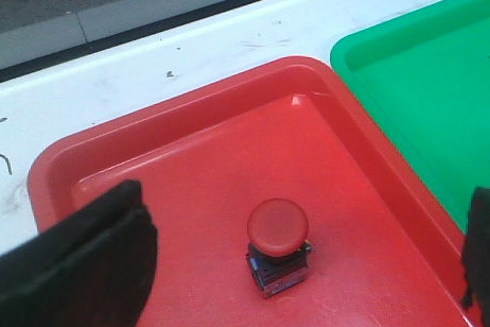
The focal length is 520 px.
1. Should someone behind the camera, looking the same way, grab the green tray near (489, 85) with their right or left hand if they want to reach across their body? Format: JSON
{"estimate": "left"}
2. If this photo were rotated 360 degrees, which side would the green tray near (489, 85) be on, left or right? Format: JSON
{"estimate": "right"}
